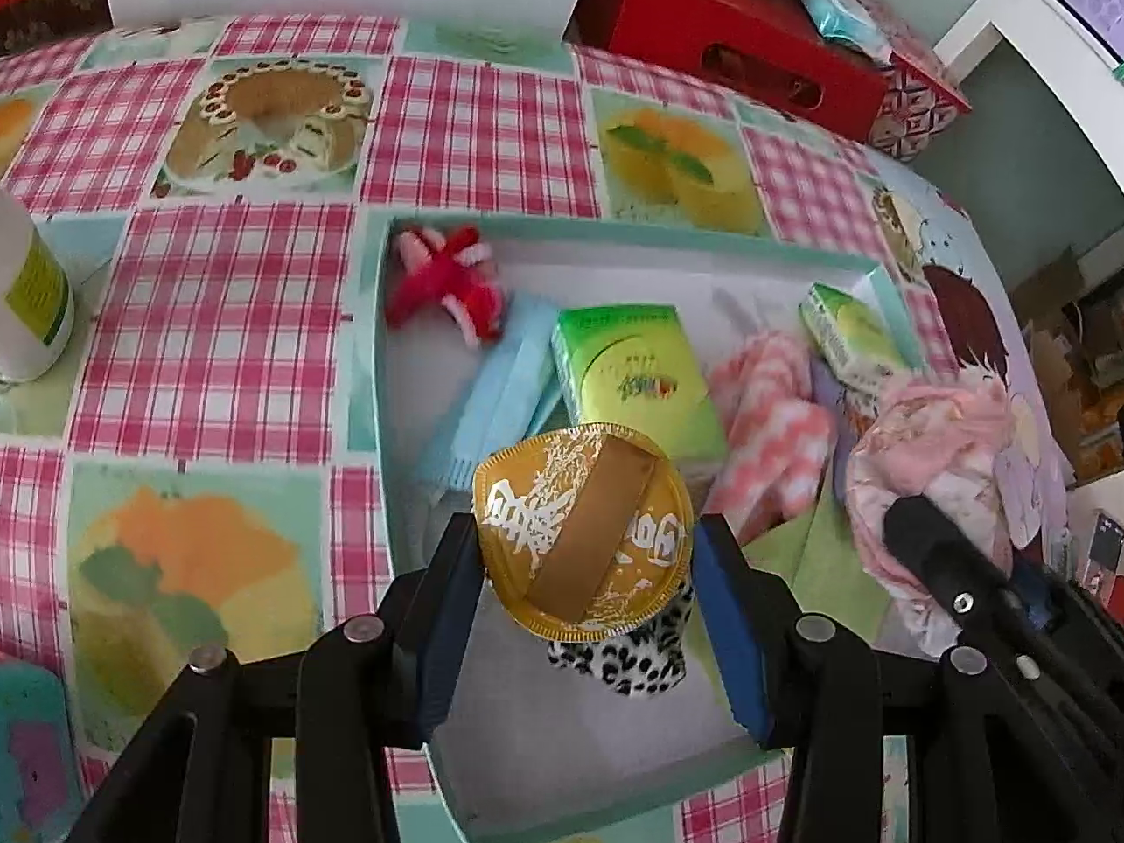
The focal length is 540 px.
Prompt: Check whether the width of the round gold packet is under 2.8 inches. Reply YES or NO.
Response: YES

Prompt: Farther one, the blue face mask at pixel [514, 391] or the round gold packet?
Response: blue face mask

